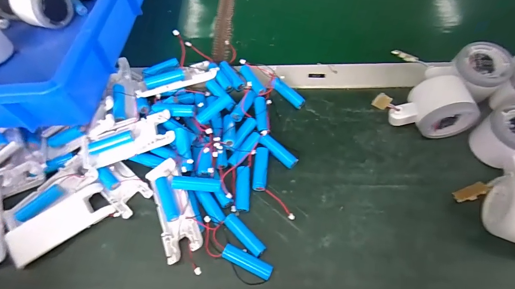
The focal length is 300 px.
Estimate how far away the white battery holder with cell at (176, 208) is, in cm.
31.5
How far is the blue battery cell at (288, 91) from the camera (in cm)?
38.4
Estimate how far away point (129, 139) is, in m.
0.329
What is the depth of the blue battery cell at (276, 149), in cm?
35.0
